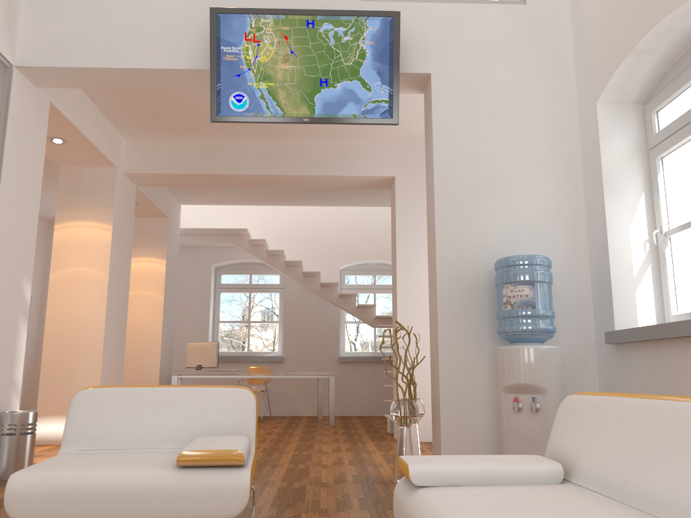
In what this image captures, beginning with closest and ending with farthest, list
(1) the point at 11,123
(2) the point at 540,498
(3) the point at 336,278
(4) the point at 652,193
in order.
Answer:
(2) the point at 540,498, (4) the point at 652,193, (1) the point at 11,123, (3) the point at 336,278

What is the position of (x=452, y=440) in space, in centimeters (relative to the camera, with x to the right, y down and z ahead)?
(73, 124, 409)

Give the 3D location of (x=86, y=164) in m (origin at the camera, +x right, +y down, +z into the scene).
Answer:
(-2.88, -1.04, 6.64)

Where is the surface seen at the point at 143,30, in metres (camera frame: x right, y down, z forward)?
(-1.55, -1.76, 4.59)

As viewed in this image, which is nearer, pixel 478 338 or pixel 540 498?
pixel 540 498

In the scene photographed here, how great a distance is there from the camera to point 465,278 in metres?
4.30

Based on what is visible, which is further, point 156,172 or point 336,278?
point 336,278

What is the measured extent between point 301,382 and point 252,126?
17.2 ft

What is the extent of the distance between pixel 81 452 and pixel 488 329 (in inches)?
106

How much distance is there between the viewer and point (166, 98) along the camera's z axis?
19.4 feet

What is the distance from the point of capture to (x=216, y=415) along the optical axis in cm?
297

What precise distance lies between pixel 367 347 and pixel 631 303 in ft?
29.2

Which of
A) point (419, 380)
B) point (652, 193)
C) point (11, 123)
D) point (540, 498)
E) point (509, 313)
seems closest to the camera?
point (540, 498)

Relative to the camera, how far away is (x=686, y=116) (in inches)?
147

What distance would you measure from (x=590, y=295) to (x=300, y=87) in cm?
260

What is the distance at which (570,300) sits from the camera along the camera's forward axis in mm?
4295

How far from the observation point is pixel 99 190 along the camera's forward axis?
21.8 feet

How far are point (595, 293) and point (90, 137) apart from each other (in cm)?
486

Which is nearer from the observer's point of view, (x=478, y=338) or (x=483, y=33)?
(x=478, y=338)

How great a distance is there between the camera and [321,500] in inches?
136

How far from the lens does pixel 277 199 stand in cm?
938

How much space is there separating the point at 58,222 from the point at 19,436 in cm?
304

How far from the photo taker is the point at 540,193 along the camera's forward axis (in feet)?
14.6
